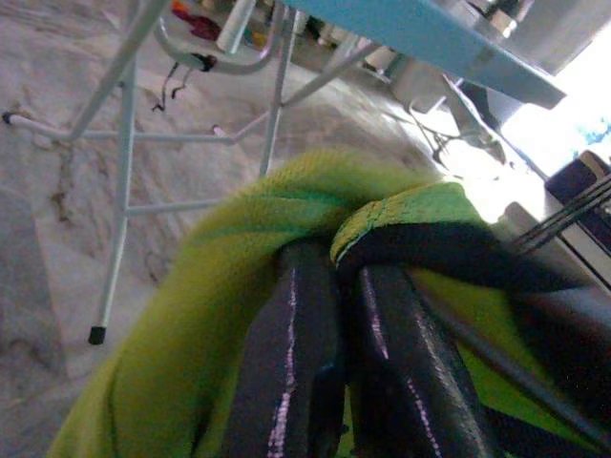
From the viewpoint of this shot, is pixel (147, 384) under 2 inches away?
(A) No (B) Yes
A
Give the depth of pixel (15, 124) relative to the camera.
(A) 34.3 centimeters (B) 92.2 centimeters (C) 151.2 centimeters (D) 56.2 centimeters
B
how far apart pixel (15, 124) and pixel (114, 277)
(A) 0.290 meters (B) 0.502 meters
B
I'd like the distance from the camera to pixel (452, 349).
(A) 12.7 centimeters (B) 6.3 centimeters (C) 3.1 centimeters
B
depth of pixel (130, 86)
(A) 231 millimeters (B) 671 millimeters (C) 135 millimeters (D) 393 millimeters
B
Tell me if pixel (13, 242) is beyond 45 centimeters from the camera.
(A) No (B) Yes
B
